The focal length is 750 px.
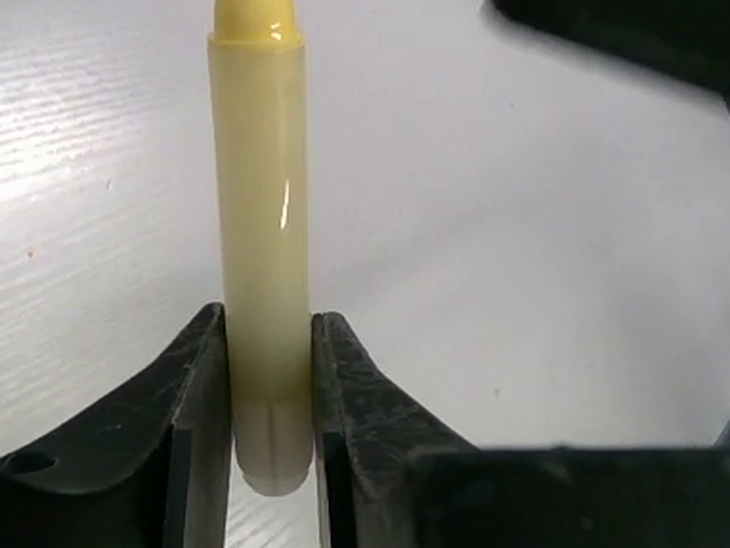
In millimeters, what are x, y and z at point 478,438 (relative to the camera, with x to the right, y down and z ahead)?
(49, 72, 337)

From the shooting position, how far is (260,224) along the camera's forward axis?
109 millimetres

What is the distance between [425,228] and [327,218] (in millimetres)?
58

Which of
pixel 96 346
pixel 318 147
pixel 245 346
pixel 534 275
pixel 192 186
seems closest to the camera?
pixel 245 346

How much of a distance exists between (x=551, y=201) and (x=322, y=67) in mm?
162

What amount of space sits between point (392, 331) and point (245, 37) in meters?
0.227

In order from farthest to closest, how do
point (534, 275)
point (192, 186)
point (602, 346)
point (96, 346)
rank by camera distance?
point (602, 346)
point (534, 275)
point (192, 186)
point (96, 346)

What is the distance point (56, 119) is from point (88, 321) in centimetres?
6.8

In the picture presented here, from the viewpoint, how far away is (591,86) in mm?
480

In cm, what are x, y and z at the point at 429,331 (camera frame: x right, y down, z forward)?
(2.7, 2.5, 33.2)

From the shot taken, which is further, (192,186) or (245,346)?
(192,186)

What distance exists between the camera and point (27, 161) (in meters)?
0.228

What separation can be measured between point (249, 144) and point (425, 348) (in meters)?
0.234

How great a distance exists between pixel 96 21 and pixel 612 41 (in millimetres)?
212

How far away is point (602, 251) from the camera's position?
0.442m

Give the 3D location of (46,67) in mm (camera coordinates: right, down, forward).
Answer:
(-107, -69, 239)

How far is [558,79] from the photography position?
457 mm

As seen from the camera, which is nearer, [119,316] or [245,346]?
[245,346]

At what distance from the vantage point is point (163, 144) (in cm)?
26.3

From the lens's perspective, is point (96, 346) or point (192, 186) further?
point (192, 186)

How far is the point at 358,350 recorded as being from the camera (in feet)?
0.389

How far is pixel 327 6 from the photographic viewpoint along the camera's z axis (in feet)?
1.102

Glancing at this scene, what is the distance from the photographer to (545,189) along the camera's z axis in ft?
1.372
